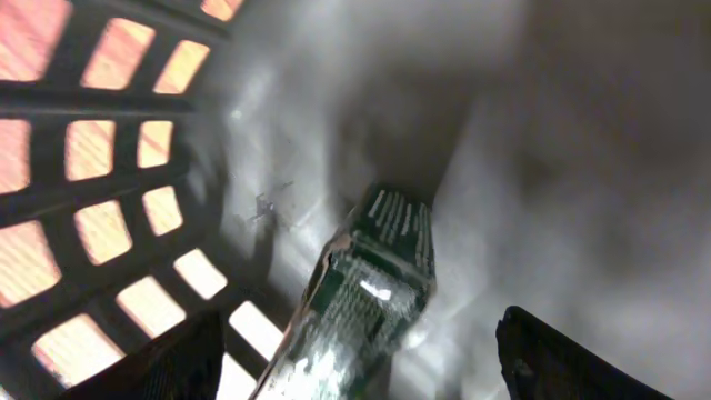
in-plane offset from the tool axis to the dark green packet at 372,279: Right: 0.4 cm; up: 2.2 cm.
